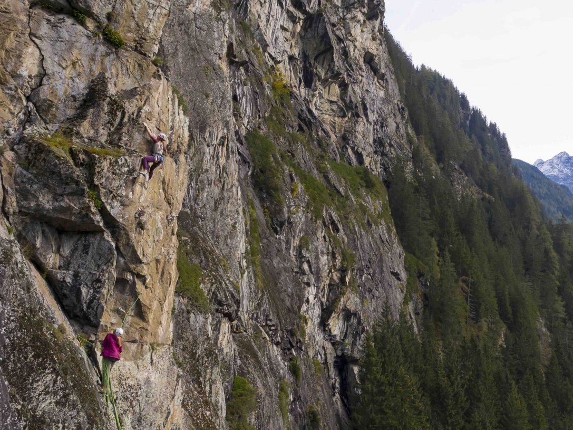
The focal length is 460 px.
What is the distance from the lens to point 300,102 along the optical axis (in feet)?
178

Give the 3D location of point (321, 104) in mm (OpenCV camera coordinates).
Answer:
(4831, -14719, 62808)

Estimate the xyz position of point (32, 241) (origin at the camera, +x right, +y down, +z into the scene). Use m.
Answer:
(-6.08, 0.67, 12.05)

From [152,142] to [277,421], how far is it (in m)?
16.4

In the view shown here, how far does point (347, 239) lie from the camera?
46901mm

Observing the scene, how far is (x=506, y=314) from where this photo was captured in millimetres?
68097

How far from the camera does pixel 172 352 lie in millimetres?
16216

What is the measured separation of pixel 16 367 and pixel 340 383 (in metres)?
34.3

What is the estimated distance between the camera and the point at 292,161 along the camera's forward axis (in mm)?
44231

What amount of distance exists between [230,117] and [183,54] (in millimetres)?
4455

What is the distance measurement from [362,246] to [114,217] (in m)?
38.7

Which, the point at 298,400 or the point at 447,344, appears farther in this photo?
the point at 447,344

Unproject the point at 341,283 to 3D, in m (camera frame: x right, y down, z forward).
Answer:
(5.15, 6.26, 42.18)

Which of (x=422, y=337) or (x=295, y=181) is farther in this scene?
(x=422, y=337)

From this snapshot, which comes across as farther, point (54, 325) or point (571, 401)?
point (571, 401)

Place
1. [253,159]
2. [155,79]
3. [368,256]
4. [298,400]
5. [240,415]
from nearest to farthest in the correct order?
[155,79], [240,415], [298,400], [253,159], [368,256]

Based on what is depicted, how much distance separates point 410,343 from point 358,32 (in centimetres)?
5466

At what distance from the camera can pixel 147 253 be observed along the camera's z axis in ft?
47.7

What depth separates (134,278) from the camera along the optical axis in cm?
1402

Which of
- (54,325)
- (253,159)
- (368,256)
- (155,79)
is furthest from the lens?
(368,256)

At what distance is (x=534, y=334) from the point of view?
213ft

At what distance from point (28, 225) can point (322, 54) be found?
2136 inches

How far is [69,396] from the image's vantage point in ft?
34.4
